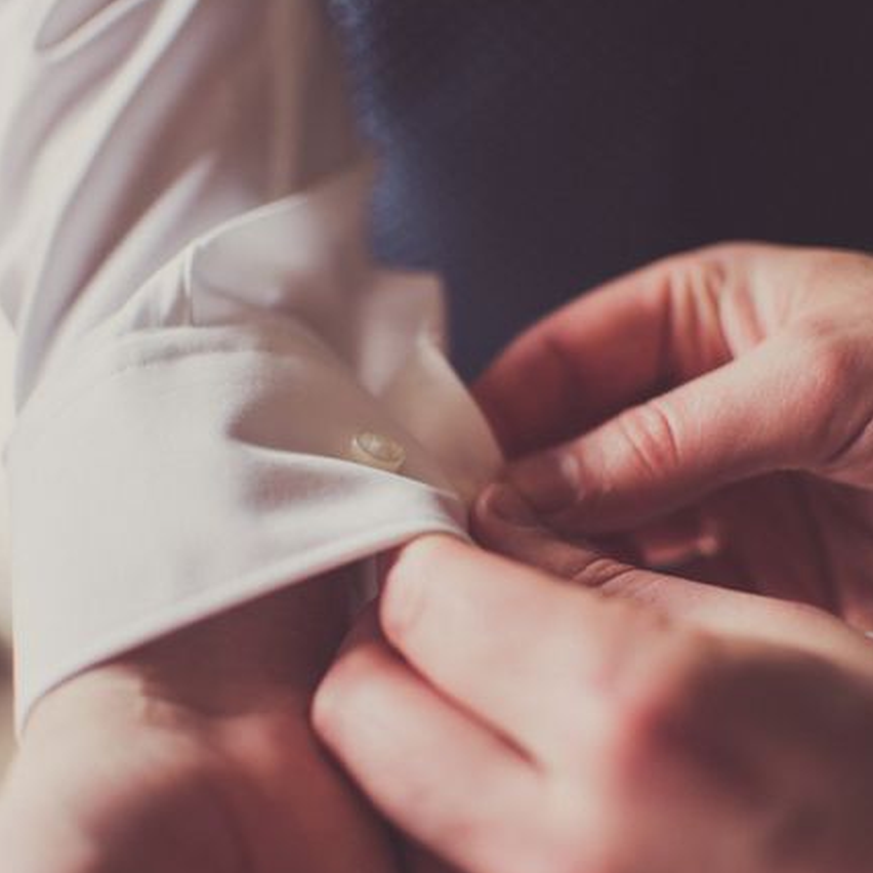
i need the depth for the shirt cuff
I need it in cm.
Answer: ~34.0 centimetres
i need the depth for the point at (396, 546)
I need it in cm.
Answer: ~33.8 centimetres
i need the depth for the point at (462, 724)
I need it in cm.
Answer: ~31.4 centimetres
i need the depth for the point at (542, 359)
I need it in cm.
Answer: ~45.2 centimetres
